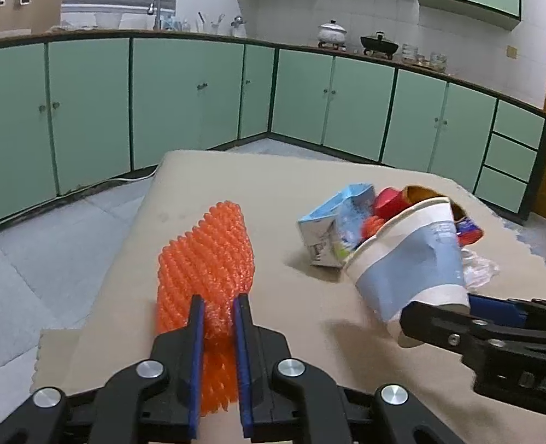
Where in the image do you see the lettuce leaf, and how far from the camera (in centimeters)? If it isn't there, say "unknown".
unknown

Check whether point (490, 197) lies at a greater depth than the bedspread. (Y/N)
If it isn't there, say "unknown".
unknown

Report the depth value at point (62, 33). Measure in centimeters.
98.0 centimetres.

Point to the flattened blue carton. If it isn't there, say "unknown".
(333, 228)

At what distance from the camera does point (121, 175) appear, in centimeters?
154.9 centimetres.

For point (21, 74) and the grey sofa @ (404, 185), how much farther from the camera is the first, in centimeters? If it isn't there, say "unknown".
unknown

